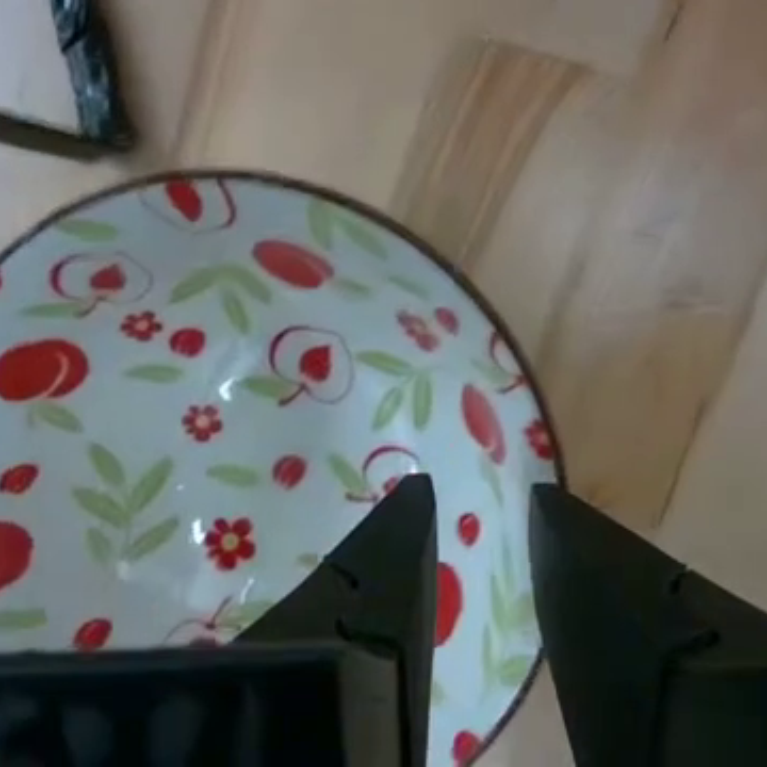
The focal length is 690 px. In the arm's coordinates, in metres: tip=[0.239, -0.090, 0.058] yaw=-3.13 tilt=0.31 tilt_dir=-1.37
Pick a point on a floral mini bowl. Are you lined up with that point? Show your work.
Floral mini bowl: at (218, 354)
Going straight down, the gripper lands at: (483, 458)
Error right in the picture ≈ -0.062 m
Error up in the picture ≈ 0.026 m
Picture right, in the arm's axes = (cos(yaw), sin(yaw)) = (cos(-3.13), sin(-3.13)) = (-1.000, -0.012)
Picture up, in the arm's axes = (-sin(yaw), cos(yaw)) = (0.012, -1.000)
Move = error right · picture right + error up · picture up = -0.062 · (-1.000, -0.012) + 0.026 · (0.012, -1.000) = (0.062, -0.025) m
New position = tip + move = (0.239, -0.090) + (0.062, -0.025) = (0.301, -0.115) m
Length of the move = √(0.062² + (-0.025)²) = 0.067 m
Lined up (within 0.02 m)? 0.067 ≥ 0.02, so no
